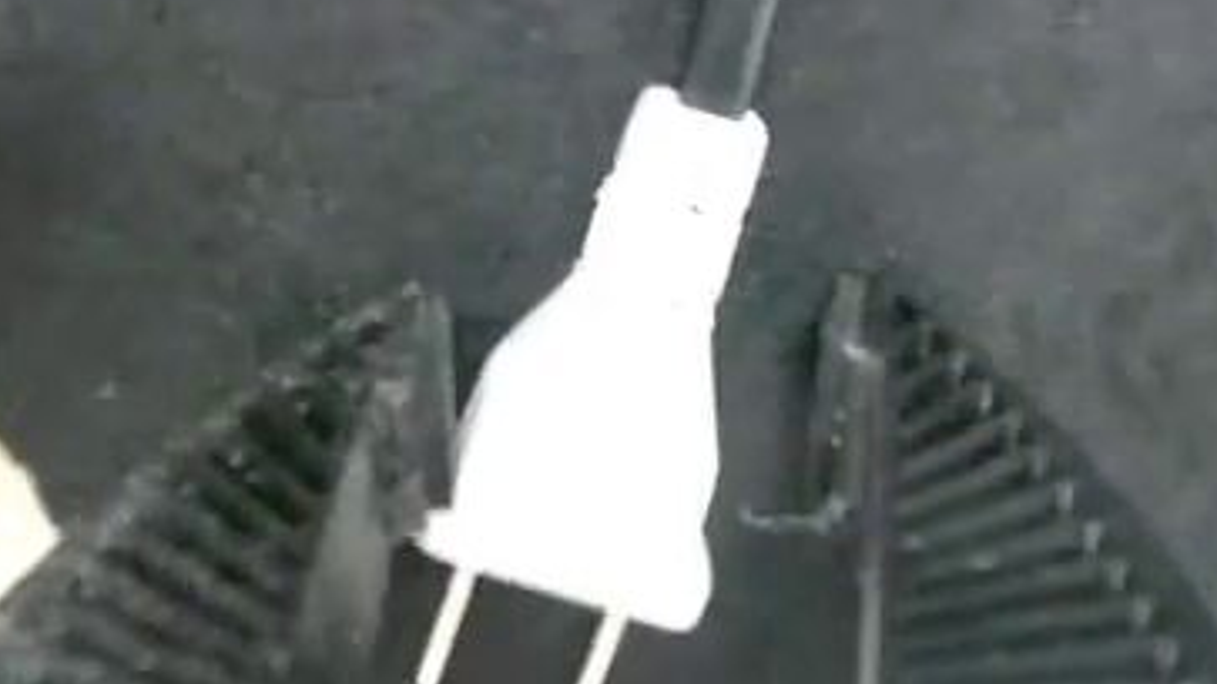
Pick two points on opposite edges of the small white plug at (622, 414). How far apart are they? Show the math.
Real size ≈ 2.0 cm
Edge pixels: (484, 367), (716, 446)
Size in the image = sqrt((716 - 484)^2 + (446 - 367)^2) = 245 px
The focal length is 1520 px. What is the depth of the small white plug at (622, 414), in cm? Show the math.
Distance from the camera = focal length * real size / size in the image = 1520 * 2.0 / 245 = 12.4 cm
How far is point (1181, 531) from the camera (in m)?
0.128
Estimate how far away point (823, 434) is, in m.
0.122
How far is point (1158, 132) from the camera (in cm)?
11.6
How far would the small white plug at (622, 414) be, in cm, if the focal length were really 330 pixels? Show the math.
Distance from the camera = focal length * real size / size in the image = 330 * 2.0 / 245 = 2.7 cm
